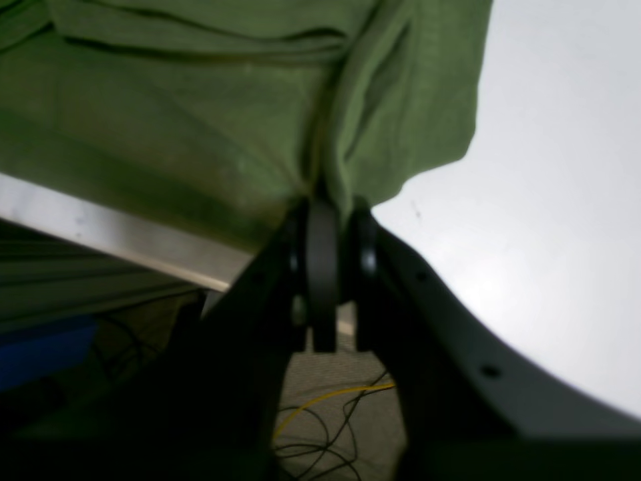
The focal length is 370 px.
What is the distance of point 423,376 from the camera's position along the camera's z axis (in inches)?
2.77

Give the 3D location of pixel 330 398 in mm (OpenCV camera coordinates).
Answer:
(27, 375, 868)

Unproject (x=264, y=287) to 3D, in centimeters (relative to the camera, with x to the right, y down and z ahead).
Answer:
(-1.2, 1.0, 8.0)

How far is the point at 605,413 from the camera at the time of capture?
4.8 cm

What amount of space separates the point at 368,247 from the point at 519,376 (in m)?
0.05

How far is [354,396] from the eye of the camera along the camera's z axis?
0.86m

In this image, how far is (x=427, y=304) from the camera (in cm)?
7.2

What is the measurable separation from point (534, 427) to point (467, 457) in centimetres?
1.5

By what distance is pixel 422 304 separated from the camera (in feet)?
0.24

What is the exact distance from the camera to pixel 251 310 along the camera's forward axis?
0.07 m

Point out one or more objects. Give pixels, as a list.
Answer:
- blue plastic box (6, 358)

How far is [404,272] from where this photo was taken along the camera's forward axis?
0.08 meters

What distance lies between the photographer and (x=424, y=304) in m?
0.07
